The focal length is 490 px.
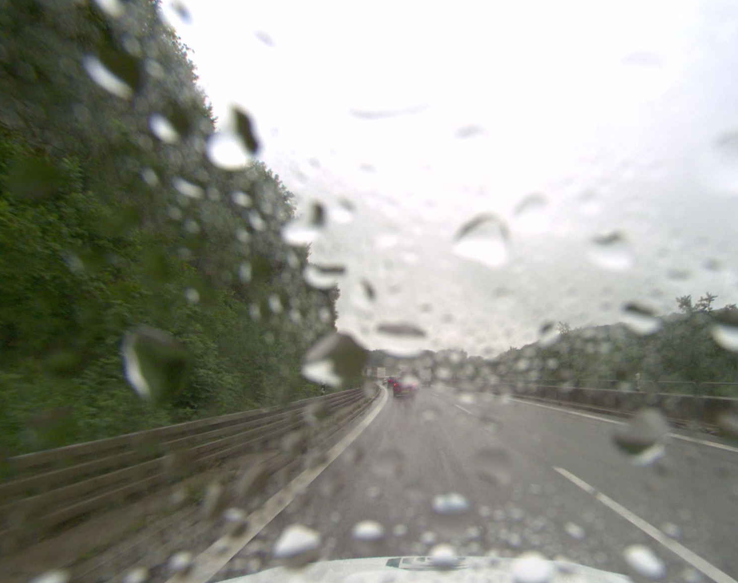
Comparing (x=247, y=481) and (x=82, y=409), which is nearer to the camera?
(x=82, y=409)

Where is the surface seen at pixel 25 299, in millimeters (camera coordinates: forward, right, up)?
(7754, -4960, -195)

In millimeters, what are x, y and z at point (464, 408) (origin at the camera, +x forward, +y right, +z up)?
(21454, 4441, -5333)

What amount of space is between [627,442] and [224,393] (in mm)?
8643

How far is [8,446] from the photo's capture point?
4.60m

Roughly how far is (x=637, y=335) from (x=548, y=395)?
13.1 metres

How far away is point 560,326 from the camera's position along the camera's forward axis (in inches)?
1953

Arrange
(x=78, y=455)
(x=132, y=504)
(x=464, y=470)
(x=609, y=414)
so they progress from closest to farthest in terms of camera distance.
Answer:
(x=78, y=455) → (x=132, y=504) → (x=464, y=470) → (x=609, y=414)

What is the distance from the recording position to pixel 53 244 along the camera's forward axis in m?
8.57

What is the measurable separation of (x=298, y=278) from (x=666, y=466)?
47943 mm

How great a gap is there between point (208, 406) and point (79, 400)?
124 inches

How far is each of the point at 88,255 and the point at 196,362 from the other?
2.51 m

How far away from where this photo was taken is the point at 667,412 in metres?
13.9

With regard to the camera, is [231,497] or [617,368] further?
[617,368]

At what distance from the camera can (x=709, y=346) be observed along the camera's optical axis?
96.0 feet

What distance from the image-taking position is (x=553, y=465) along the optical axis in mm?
7573

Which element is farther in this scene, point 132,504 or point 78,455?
point 132,504

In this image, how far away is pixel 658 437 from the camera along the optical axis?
1045 centimetres

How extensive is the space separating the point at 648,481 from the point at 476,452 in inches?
133

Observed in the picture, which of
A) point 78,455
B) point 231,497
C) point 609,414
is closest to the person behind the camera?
point 78,455

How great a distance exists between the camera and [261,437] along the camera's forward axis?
31.5 ft

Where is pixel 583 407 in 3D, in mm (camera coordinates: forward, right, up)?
(19124, 9090, -4800)

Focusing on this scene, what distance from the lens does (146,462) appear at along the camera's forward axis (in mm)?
5632
